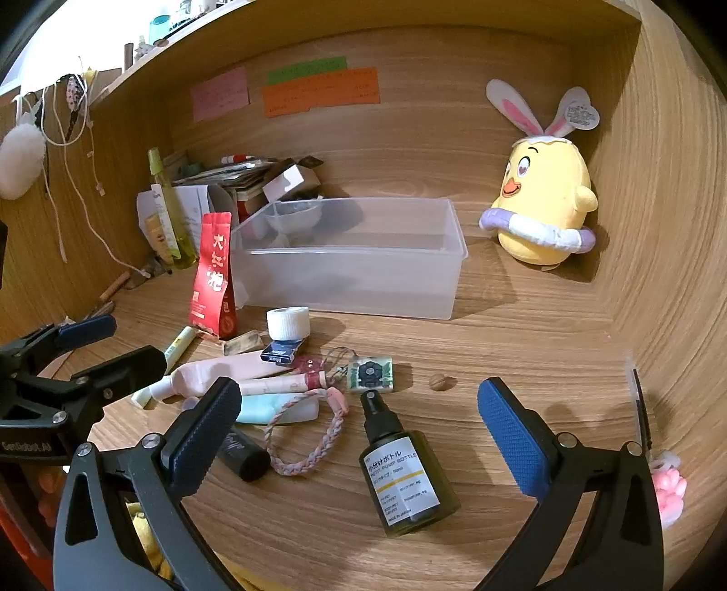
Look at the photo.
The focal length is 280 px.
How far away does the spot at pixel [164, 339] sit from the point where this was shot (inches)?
10.8 inches
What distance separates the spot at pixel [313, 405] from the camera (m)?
0.186 metres
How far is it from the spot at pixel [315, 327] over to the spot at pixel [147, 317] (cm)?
25.6 centimetres
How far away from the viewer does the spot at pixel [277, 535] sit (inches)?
4.7 inches
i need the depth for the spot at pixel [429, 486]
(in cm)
10.8 centimetres
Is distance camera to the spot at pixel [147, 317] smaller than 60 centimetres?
Yep
